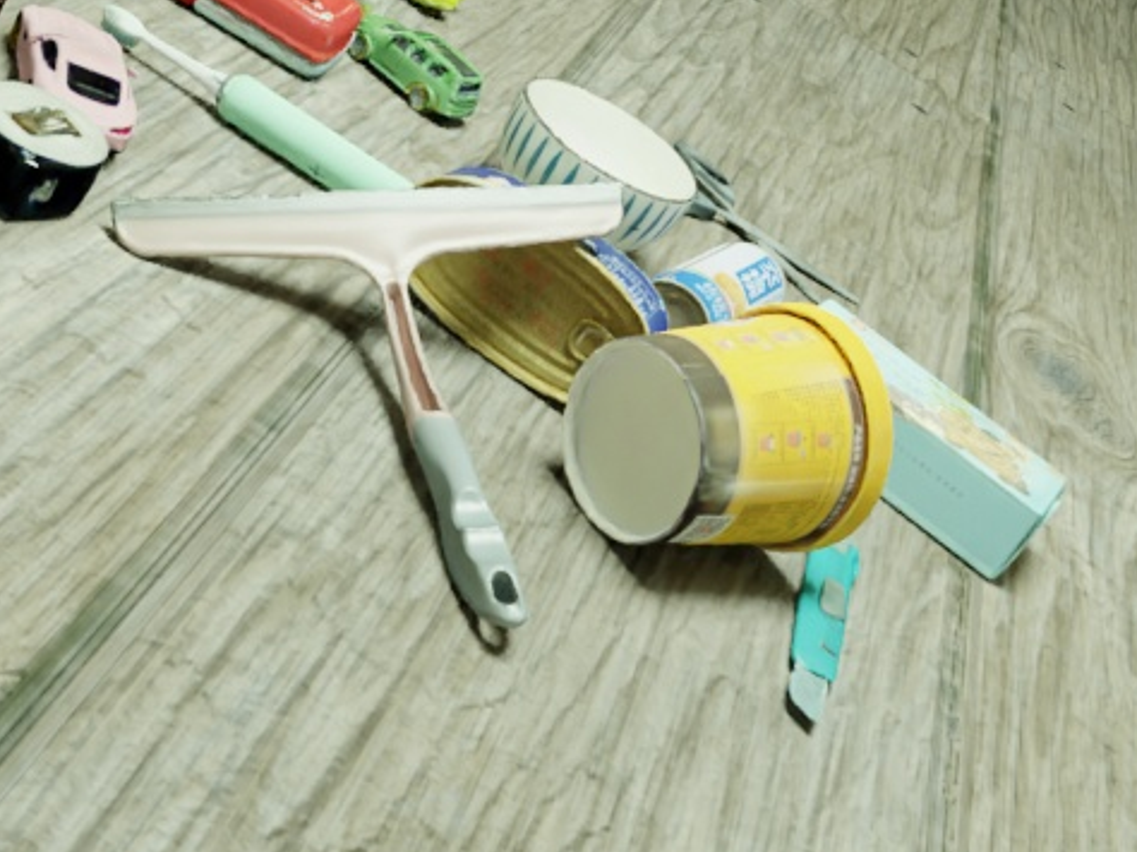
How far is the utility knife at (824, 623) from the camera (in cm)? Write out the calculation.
Edges: (841, 543), (804, 725)
Real size across the view ~ 8.7 cm
Apparent size = sqrt((841 - 804)**2 + (725 - 543)**2) = 186 px
Focal length ~ 2200 px
Distance from the camera = focal length * real size / apparent size = 2200 * 8.7 / 186 = 102.9 cm
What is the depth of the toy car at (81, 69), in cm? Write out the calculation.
Edges: (14, 23), (137, 117)
Real size across the view ~ 7.4 cm
Apparent size = sqrt((137 - 14)**2 + (117 - 23)**2) = 155 px
Distance from the camera = focal length * real size / apparent size = 2200 * 7.4 / 155 = 105.0 cm
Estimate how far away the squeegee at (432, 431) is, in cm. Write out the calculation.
Edges: (109, 213), (622, 213)
Real size across the view ~ 22.2 cm
Apparent size = 622 - 109 = 513 px
Distance from the camera = focal length * real size / apparent size = 2200 * 22.2 / 513 = 95.2 cm
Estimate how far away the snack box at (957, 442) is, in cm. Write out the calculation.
Edges: (823, 306), (1063, 493)
Real size across the view ~ 16.8 cm
Apparent size = sqrt((1063 - 823)**2 + (493 - 306)**2) = 304 px
Distance from the camera = focal length * real size / apparent size = 2200 * 16.8 / 304 = 121.6 cm
